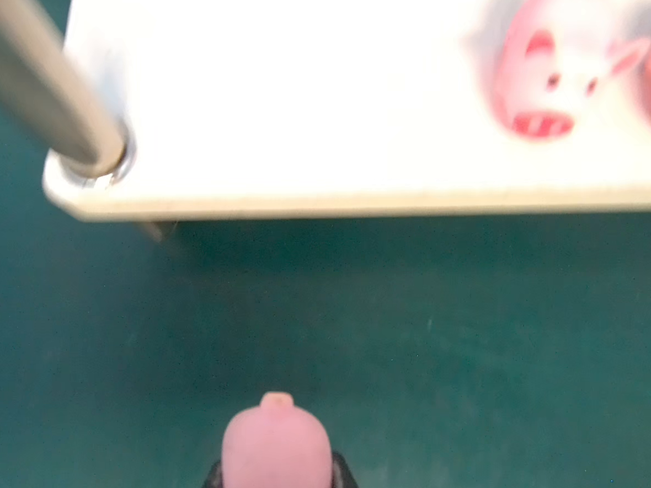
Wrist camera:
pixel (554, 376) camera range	0.188 meters
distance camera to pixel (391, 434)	0.175 meters
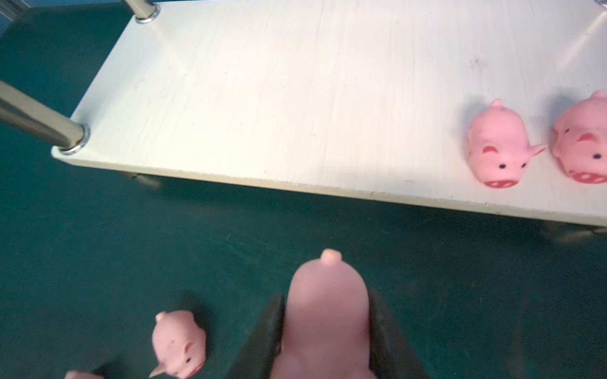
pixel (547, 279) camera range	0.178 meters
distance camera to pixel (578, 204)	0.134 meters
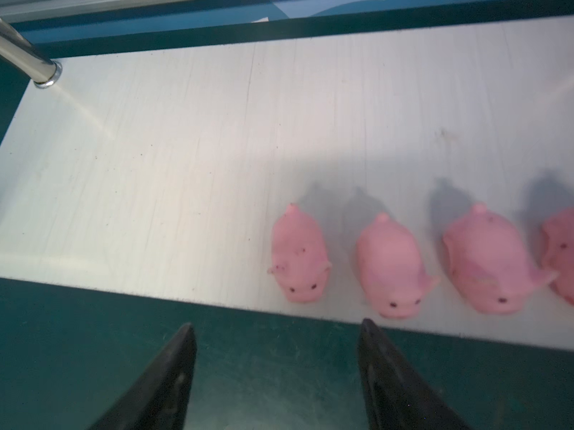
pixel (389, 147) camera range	0.160 meters
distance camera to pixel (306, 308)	0.146 meters
